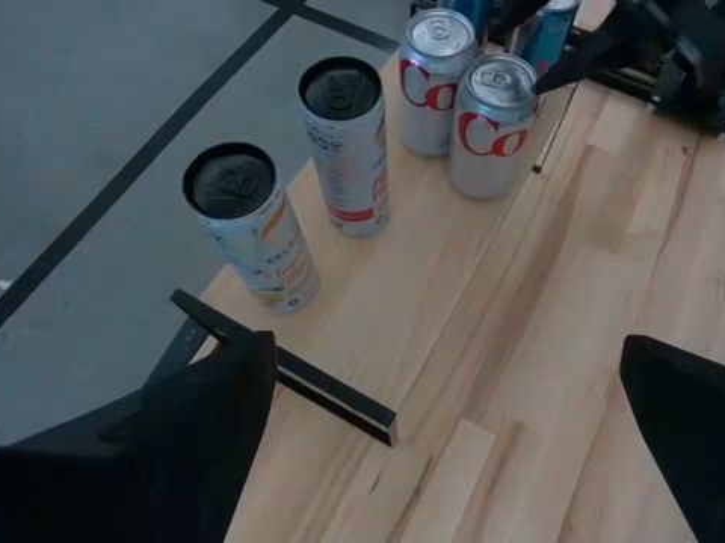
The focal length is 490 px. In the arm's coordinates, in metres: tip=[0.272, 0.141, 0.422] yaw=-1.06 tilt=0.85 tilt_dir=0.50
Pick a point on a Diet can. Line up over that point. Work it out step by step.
Diet can: at (497, 103)
Where the gripper would land: (428, 501)
Offset right in the picture ≈ 0.049 m
Offset up in the picture ≈ 0.247 m
Picture right, in the arm's axes = (cos(yaw), sin(yaw)) = (cos(-1.06), sin(-1.06)) = (0.489, -0.872)
Picture up, in the arm's axes = (-sin(yaw), cos(yaw)) = (0.872, 0.489)
Move = offset right × picture right + offset up × picture up = 0.049 × (0.489, -0.872) + 0.247 × (0.872, 0.489) = (0.239, 0.078) m
Goal = tip + move = (0.272, 0.141) + (0.239, 0.078) = (0.511, 0.219) m
Distance to move = √(0.239² + 0.078²) = 0.251 m
Lined up to begin with (within 0.02 m)? 0.251 ≥ 0.02, so no
